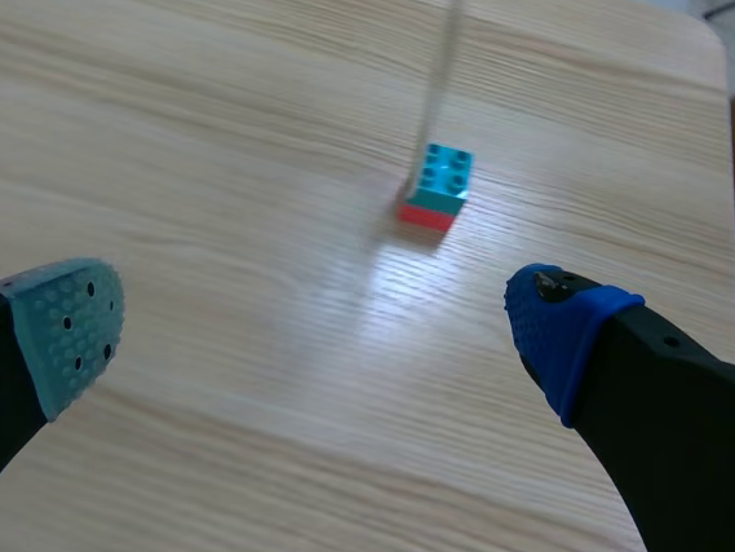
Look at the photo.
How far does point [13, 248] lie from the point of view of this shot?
It's roughly 27.9 centimetres from the lens.
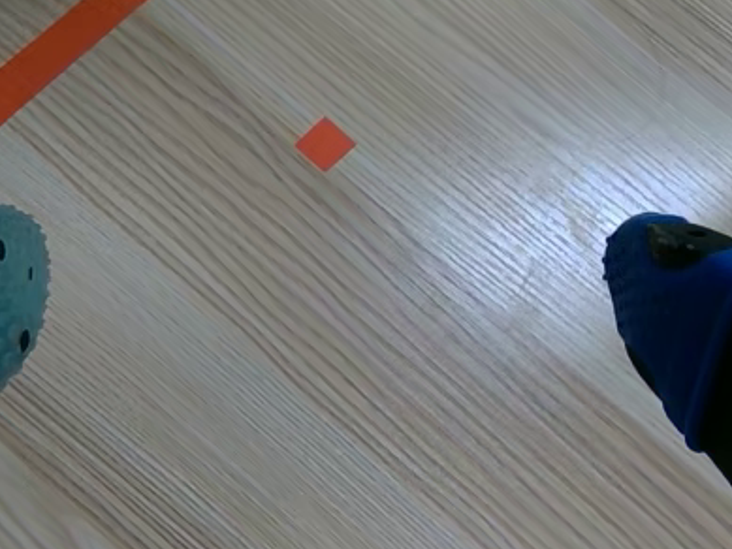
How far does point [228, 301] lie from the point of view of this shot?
It's roughly 31.3 centimetres from the lens.
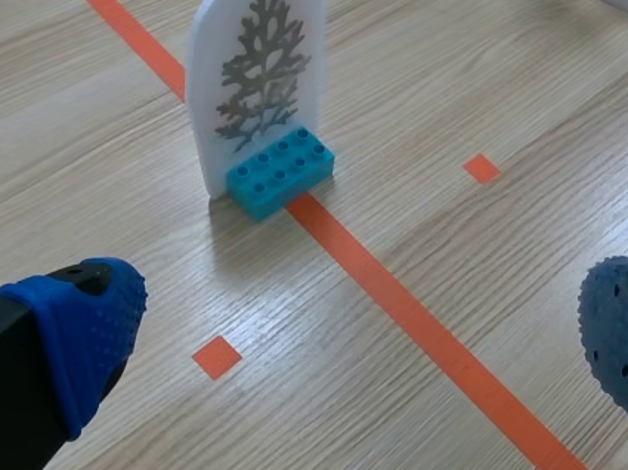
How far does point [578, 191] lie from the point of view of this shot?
It's roughly 38.8 centimetres from the lens.
